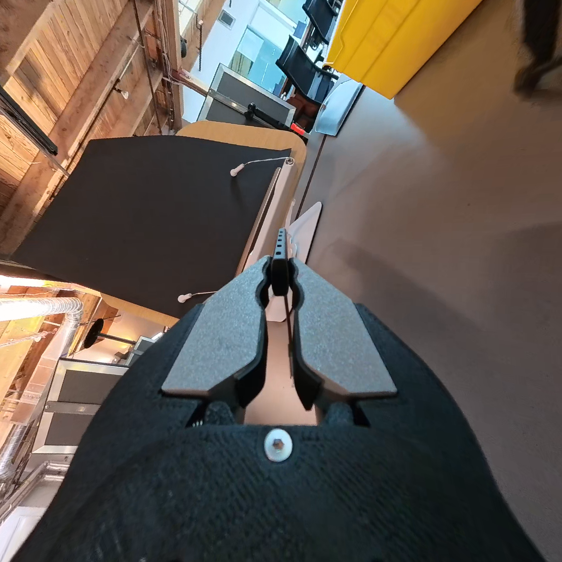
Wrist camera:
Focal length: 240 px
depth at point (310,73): 241.1 centimeters.
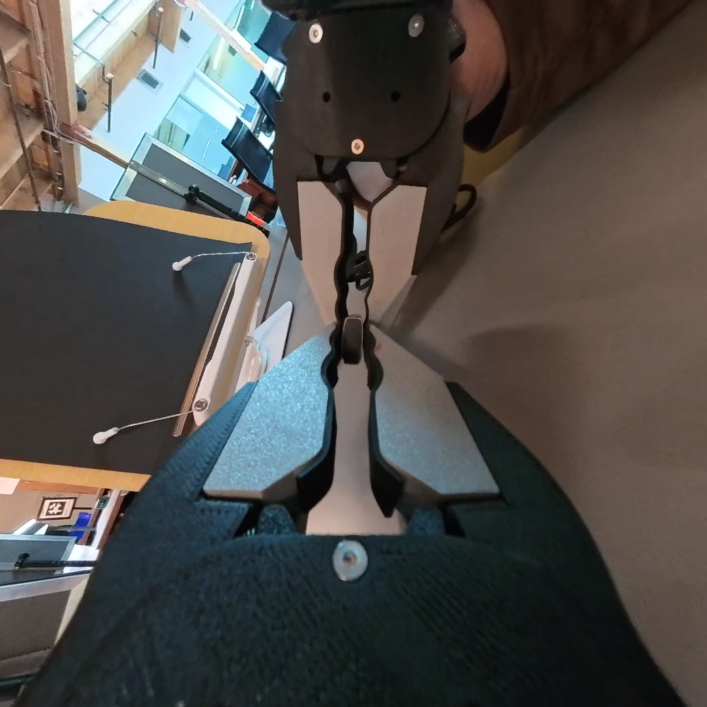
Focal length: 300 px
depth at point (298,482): 6.7 centimeters.
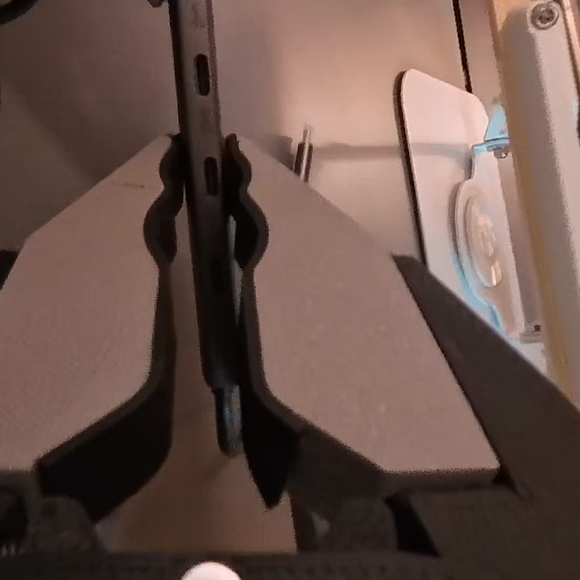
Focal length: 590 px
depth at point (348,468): 7.1 centimeters.
